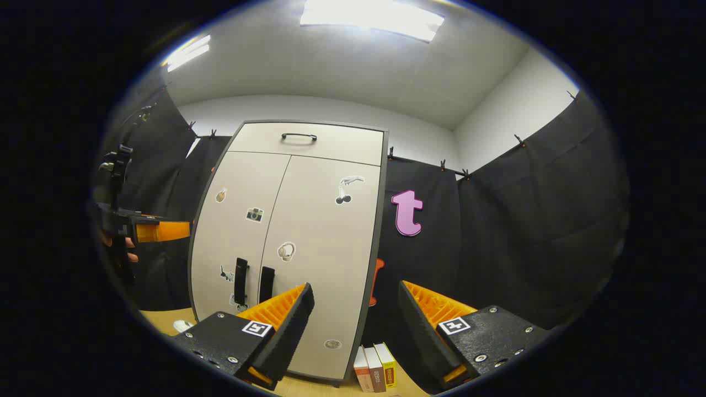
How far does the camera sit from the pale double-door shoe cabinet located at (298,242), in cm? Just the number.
40.3
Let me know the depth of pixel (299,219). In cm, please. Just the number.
42.5
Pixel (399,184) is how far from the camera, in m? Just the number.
1.143
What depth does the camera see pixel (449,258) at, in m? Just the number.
0.968
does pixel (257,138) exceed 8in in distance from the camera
yes
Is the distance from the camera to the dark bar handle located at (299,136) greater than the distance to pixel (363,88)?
no
